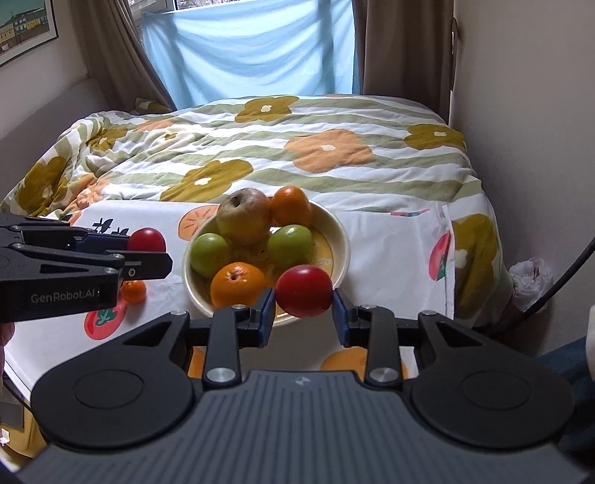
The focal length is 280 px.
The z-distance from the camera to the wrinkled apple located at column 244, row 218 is 12.6 inches.
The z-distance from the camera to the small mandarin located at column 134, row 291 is 11.8 inches.
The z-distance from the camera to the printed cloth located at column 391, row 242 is 13.8 inches.
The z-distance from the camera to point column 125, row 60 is 49.9 inches.
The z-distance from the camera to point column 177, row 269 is 13.8 inches.
